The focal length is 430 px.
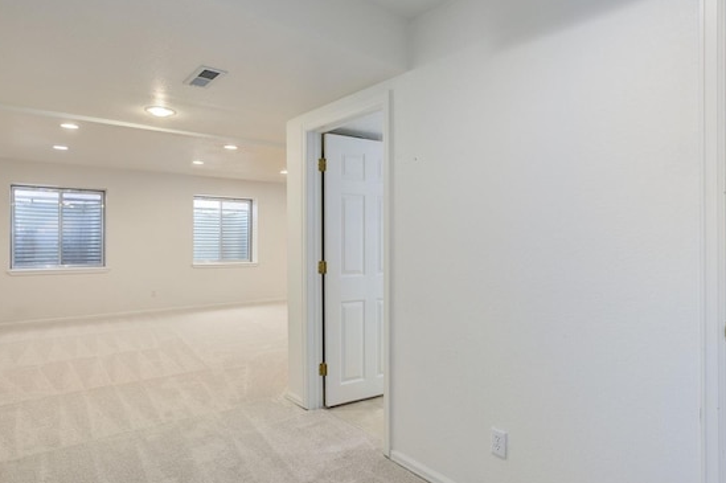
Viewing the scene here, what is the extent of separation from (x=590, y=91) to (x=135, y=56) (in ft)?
6.73

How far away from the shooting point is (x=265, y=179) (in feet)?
25.1

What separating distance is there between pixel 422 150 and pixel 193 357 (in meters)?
3.41

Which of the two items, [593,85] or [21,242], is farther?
[21,242]

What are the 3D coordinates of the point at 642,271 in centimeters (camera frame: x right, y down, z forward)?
(94, 10, 150)

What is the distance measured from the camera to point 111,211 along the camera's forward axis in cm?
646

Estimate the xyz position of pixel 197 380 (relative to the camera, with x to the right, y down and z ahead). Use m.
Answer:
(-1.45, 1.22, 3.69)

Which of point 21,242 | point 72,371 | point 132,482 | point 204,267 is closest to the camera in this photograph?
point 132,482

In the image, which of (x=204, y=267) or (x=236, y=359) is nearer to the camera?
(x=236, y=359)

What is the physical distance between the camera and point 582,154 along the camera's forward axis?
1.64 metres

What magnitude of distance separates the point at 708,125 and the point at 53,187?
7224mm

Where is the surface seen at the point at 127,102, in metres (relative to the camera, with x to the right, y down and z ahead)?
(-1.59, -0.94, 2.83)

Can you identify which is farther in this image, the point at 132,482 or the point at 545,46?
the point at 132,482

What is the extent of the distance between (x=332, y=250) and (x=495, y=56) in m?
1.74

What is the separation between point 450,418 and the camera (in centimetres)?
212

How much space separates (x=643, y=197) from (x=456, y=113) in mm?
900

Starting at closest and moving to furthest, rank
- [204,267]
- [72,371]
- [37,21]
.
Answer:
[37,21], [72,371], [204,267]

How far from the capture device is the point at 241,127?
358 centimetres

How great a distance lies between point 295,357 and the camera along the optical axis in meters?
3.25

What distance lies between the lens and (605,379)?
5.21ft

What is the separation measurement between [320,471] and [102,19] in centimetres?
236

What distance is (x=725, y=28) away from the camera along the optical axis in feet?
4.40

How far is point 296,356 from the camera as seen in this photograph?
3.22 meters
